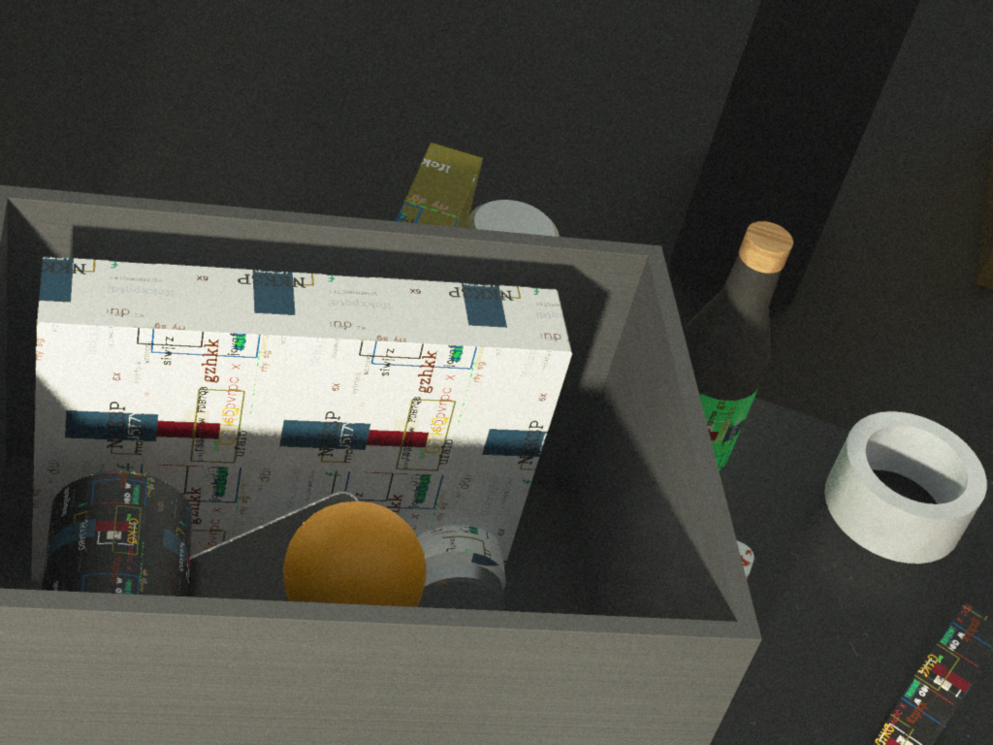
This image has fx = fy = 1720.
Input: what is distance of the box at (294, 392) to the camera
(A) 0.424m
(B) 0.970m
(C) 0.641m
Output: B
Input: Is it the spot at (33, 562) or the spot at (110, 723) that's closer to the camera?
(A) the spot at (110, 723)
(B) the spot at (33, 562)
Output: A
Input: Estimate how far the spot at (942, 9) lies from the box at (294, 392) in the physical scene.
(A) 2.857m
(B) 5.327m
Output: A
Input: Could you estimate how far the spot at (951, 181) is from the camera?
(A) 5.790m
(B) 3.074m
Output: B
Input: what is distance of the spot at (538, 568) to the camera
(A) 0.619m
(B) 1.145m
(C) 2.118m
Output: B
